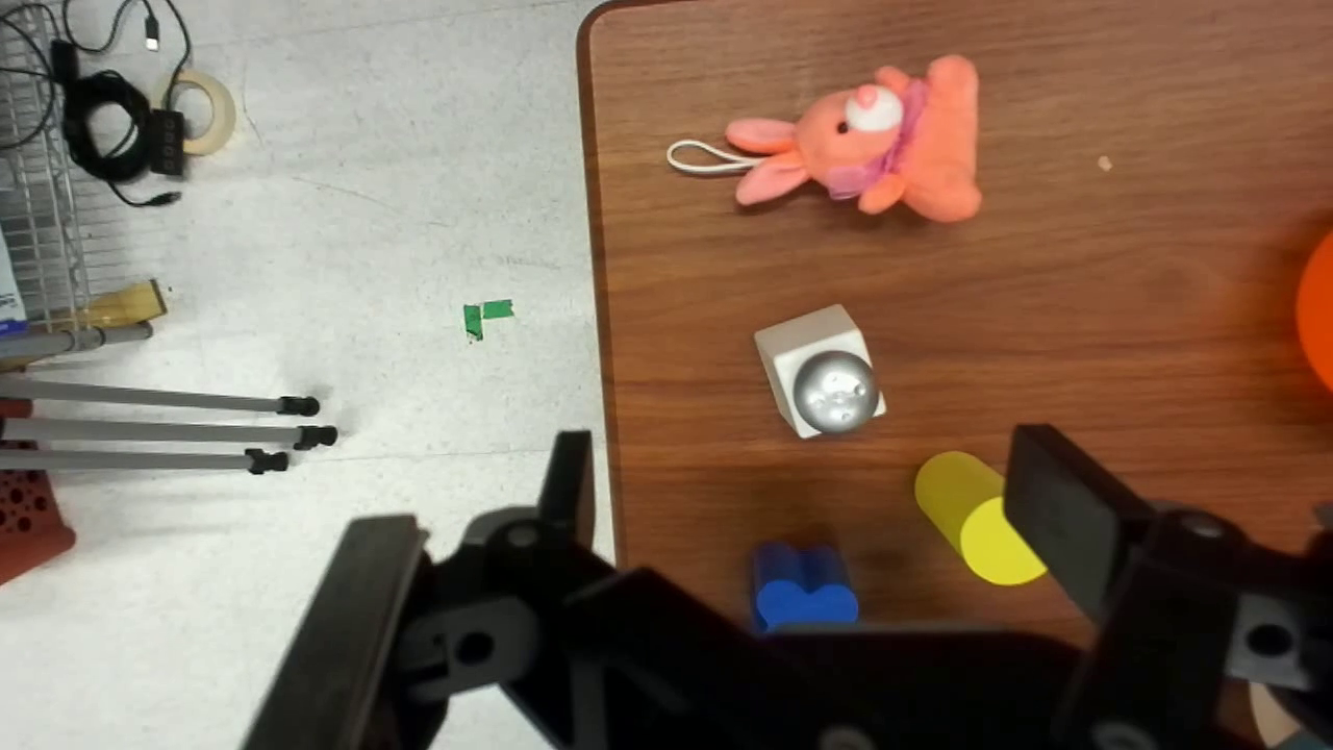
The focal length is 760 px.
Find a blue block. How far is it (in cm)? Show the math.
Position in the image: (803, 590)
Edge pixels: (753, 589), (847, 578)
Apparent span = √((847 − 753)² + (589 − 578)²) = 95 px
Physical span ≈ 3.5 cm
Depth = focal length × physical span ÷ apparent span = 760 × 3.5 ÷ 95 = 28.0 cm
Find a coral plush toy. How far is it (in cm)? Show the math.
Position in the image: (881, 139)
Edge pixels: (678, 143), (975, 138)
Apparent span = √((975 − 678)² + (143 − 138)²) = 297 px
Physical span ≈ 10.7 cm
Depth = focal length × physical span ÷ apparent span = 760 × 10.7 ÷ 297 = 27.4 cm
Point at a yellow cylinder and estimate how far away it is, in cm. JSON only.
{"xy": [960, 485], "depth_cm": 26.6}
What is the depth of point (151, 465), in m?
0.96
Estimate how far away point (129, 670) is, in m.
1.24
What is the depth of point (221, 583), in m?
1.20
